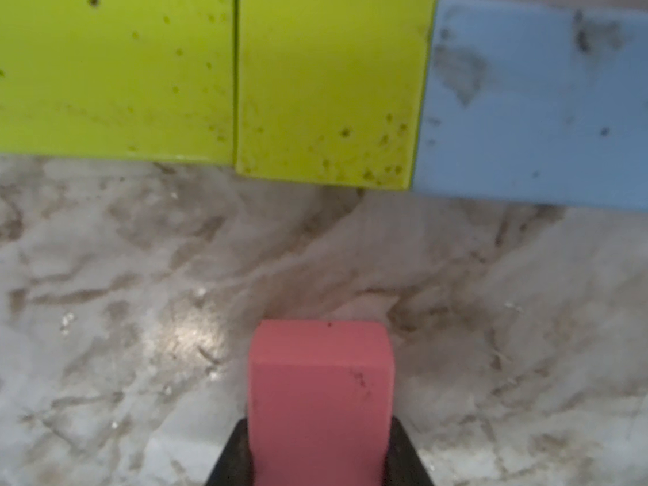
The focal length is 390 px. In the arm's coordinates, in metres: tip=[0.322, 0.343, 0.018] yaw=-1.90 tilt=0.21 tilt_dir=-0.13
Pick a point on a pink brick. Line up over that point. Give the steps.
Pink brick: at (319, 402)
Where the gripper would land: (322, 440)
Offset right in the picture ~ 0.001 m
Offset up in the picture ~ 0.022 m
Picture right, in the arm's axes = (cos(yaw), sin(yaw)) = (cos(-1.90), sin(-1.90)) = (-0.323, -0.946)
Picture up, in the arm's axes = (-sin(yaw), cos(yaw)) = (0.946, -0.323)
Move = offset right * picture right + offset up * picture up = 0.001 * (-0.323, -0.946) + 0.022 * (0.946, -0.323) = (0.020, -0.008) m
New position = tip + move = (0.322, 0.343) + (0.020, -0.008) = (0.342, 0.335) m
Length of the move = sqrt(0.020**2 + (-0.008)**2) = 0.022 m
Already lined up (within 0.02 m)? 0.022 >= 0.02, so no
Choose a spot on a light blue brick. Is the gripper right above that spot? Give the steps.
Light blue brick: at (611, 110)
Where the gripper would land: (322, 440)
Offset right in the picture ~ 0.047 m
Offset up in the picture ~ 0.073 m
Picture right, in the arm's axes = (cos(yaw), sin(yaw)) = (cos(-1.90), sin(-1.90)) = (-0.323, -0.946)
Picture up, in the arm's axes = (-sin(yaw), cos(yaw)) = (0.946, -0.323)
Move = offset right * picture right + offset up * picture up = 0.047 * (-0.323, -0.946) + 0.073 * (0.946, -0.323) = (0.054, -0.068) m
New position = tip + move = (0.322, 0.343) + (0.054, -0.068) = (0.376, 0.275) m
Length of the move = sqrt(0.054**2 + (-0.068)**2) = 0.087 m
Lined up (within 0.02 m)? 0.087 >= 0.02, so no
